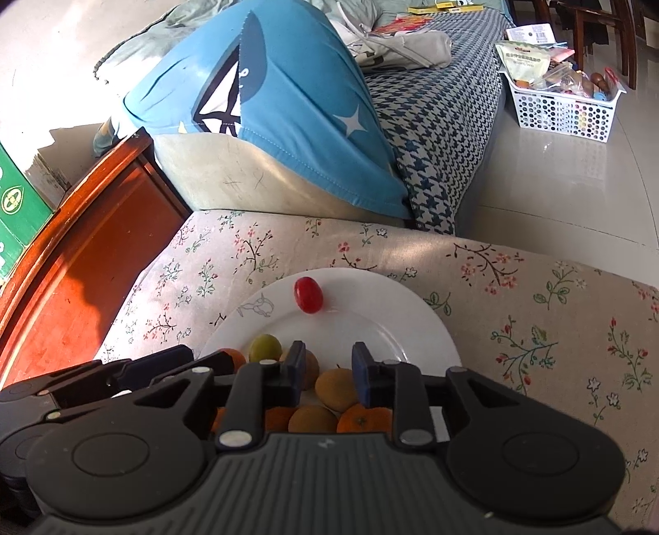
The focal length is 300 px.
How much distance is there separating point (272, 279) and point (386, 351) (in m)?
0.131

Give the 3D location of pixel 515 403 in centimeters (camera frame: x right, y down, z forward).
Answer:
(4.9, 3.3, 6.3)

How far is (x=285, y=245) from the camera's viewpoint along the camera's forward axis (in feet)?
0.965

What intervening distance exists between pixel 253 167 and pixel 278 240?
3.09 inches

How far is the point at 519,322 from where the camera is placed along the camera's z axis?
168mm

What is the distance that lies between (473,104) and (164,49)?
0.658m

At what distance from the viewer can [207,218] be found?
392 millimetres

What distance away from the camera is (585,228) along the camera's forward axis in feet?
1.782

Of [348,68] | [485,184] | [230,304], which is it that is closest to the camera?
[348,68]

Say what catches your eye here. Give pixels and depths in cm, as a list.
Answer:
- white ceramic plate [395, 312]: 19.7 cm

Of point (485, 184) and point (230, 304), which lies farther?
point (485, 184)

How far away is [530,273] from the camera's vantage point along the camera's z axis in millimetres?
182

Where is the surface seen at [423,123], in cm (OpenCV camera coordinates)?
(12.4, -19.3, 33.9)

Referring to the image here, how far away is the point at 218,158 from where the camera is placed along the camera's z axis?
0.304 meters

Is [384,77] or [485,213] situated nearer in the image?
[384,77]

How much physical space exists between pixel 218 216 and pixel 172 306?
13.2 cm

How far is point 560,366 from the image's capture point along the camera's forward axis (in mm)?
141

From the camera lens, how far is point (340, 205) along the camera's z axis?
0.270 meters
